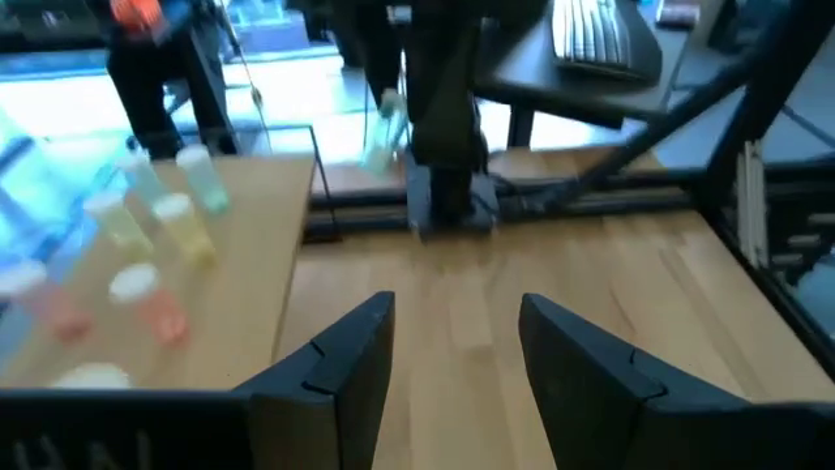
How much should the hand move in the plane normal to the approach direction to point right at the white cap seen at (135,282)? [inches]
Go 7.8 inches to the left and 2.5 inches down.

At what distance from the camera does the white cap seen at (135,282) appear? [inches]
Around 10.8 inches.

